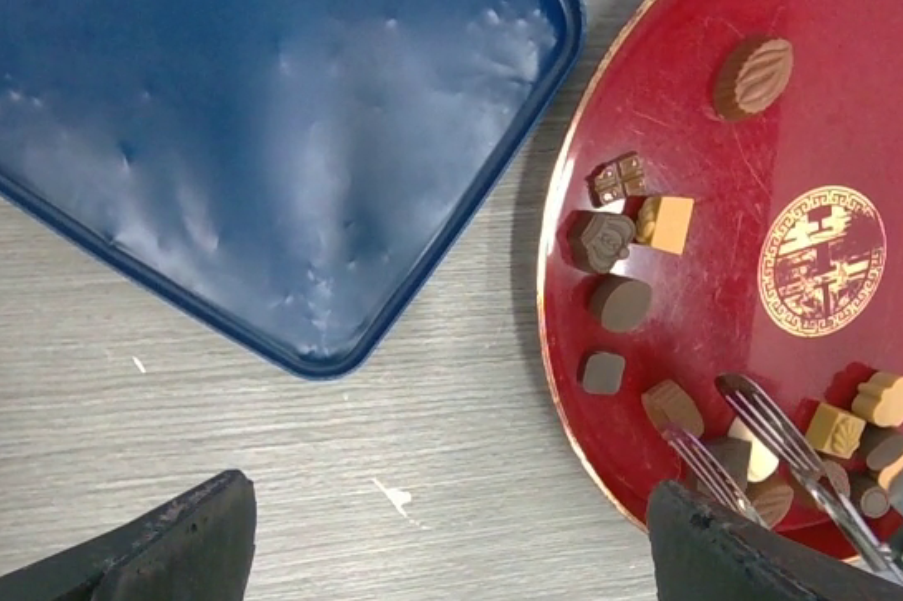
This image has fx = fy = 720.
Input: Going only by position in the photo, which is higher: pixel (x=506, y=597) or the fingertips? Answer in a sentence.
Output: In the photo, the fingertips appear higher than pixel (x=506, y=597).
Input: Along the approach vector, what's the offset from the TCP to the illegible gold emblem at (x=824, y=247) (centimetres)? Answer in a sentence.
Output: In the gripper's forward direction, the gap from the tips to the illegible gold emblem at (x=824, y=247) measures 19.0 cm.
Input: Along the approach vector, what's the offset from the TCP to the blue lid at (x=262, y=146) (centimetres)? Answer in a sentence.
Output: In the gripper's forward direction, the gap from the tips to the blue lid at (x=262, y=146) measures 16.6 cm.
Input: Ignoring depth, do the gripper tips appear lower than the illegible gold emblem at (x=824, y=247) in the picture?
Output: Yes.
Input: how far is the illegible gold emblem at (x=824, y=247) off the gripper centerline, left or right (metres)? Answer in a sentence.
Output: Lining my fingers up with the illegible gold emblem at (x=824, y=247) takes a sideways move of 0.175 m to the right.
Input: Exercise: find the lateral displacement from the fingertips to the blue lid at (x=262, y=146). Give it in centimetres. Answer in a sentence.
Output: The lateral move that lines the hand up with the blue lid at (x=262, y=146) is 7.2 cm to the left.
